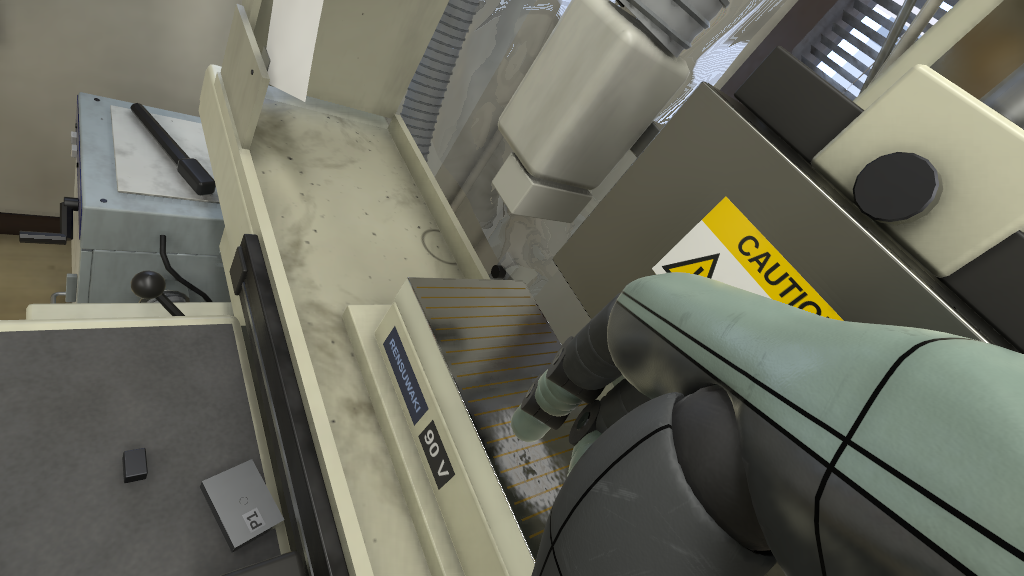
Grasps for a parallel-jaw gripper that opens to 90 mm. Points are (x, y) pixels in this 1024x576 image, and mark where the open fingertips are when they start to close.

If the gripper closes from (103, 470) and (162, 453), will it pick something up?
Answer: Yes

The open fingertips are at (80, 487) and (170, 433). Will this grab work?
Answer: Yes

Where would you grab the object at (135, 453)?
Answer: [[103, 473], [162, 462]]

